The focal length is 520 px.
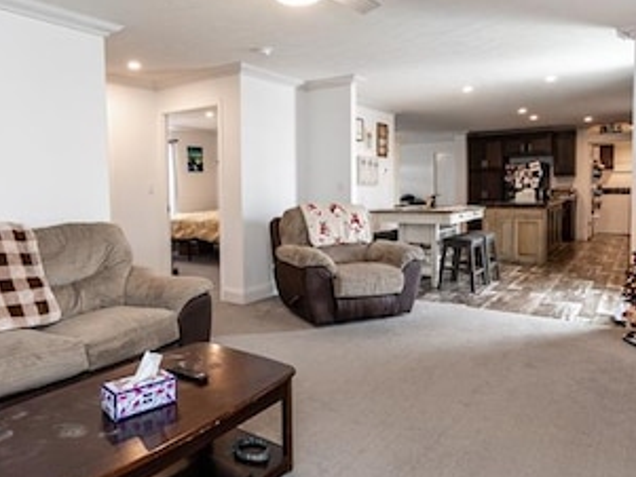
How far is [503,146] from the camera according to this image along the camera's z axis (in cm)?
1036

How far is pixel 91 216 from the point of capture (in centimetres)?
344

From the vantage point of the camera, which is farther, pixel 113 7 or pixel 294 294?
pixel 294 294

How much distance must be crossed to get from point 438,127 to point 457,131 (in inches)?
28.0

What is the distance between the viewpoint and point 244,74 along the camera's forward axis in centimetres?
477

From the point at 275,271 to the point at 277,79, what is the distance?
2.00 metres

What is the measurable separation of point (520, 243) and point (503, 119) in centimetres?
254

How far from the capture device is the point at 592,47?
14.8 ft

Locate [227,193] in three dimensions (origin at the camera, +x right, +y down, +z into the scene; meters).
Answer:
(-0.94, -0.47, 5.01)

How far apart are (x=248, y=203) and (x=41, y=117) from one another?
226 cm

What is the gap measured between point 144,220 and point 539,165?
7.48 metres

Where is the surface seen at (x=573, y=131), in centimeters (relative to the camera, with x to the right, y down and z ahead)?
(461, -205, 1022)

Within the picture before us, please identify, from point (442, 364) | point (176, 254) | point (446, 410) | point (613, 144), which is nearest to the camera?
point (446, 410)

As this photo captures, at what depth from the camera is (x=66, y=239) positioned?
3.00 m

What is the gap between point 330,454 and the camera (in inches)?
90.4

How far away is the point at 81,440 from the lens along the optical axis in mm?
1485

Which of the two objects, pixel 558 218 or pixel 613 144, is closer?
pixel 558 218

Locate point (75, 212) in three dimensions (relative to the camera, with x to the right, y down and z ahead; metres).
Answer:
(-1.68, -0.19, 3.32)

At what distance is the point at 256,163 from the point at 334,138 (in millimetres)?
1124

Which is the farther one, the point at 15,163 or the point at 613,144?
the point at 613,144

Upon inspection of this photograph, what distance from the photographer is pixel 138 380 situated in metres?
1.68

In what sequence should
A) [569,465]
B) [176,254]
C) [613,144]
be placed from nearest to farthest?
[569,465]
[176,254]
[613,144]

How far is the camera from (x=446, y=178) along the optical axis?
1079 cm
